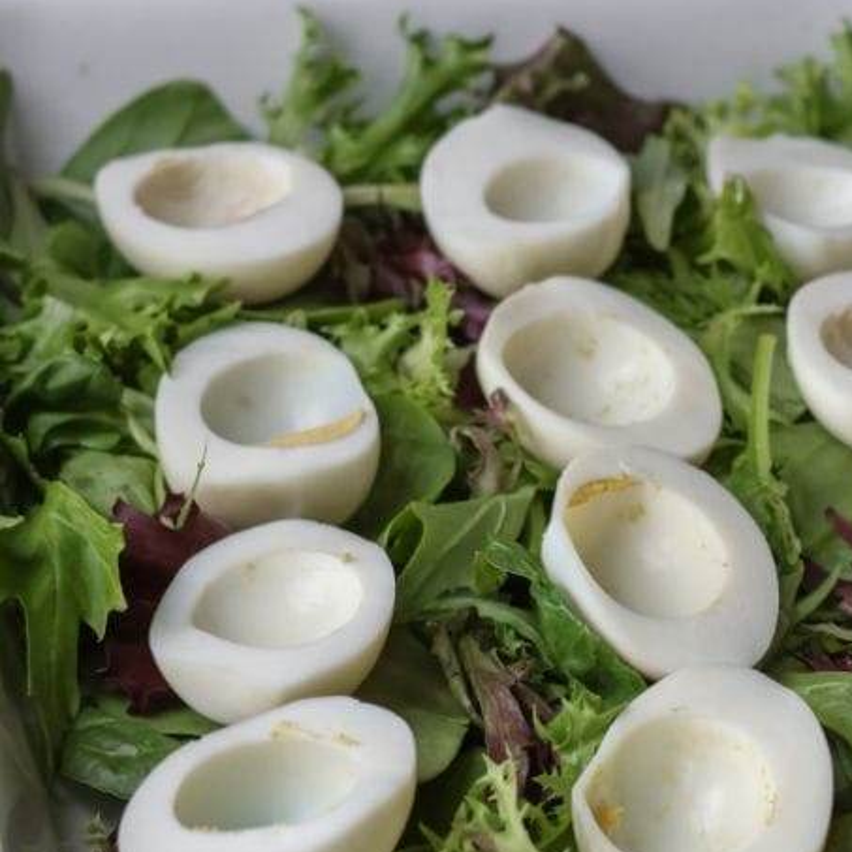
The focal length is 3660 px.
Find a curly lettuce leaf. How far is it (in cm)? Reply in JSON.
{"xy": [580, 93], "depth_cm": 81.6}
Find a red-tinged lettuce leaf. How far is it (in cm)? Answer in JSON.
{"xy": [145, 593], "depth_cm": 67.6}
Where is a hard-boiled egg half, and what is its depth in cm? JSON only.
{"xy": [271, 820], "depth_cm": 63.6}
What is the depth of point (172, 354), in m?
0.731
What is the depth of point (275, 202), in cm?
77.5
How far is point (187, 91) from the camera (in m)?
0.799
